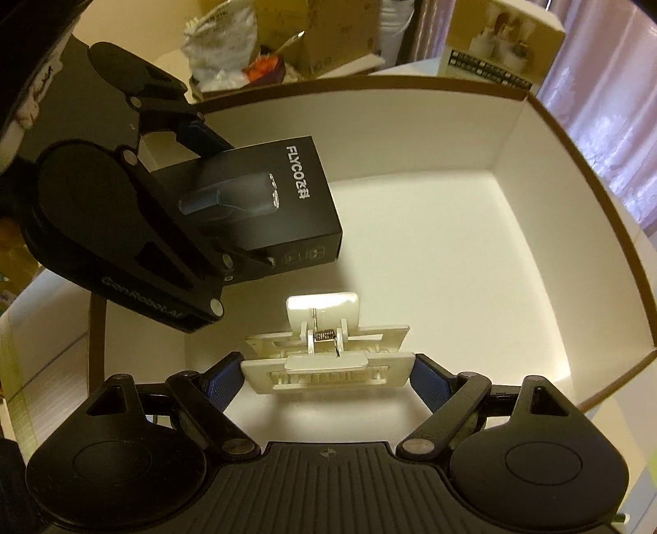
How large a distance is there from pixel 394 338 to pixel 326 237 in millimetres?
63

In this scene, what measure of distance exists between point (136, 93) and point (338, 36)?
41.96 inches

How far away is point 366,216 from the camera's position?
0.273 m

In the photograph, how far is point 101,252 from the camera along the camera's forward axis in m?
0.074

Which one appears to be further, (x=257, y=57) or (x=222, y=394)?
(x=257, y=57)

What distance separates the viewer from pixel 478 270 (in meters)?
0.252

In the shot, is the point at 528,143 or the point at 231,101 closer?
the point at 231,101

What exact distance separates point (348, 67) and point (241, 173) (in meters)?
1.108

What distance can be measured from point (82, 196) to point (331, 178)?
23.4 centimetres

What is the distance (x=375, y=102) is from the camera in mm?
205

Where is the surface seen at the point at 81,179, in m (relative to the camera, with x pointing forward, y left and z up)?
(0.072, 0.080, 0.034)

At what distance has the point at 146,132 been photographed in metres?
0.131

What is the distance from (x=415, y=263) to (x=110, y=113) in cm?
24.0

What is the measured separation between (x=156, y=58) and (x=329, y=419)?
164.5cm

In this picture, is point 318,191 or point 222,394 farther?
point 318,191

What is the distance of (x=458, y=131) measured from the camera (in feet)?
0.781

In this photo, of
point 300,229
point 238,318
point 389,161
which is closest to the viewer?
point 300,229

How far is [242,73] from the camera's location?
759mm

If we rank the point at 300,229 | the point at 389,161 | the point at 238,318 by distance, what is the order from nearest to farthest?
1. the point at 300,229
2. the point at 238,318
3. the point at 389,161

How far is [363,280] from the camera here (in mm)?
249

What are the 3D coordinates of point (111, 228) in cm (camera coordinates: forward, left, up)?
(7.9, 6.9, 1.7)

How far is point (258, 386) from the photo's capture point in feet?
0.417

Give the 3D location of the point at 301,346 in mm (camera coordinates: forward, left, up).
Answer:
(130, 11, -27)
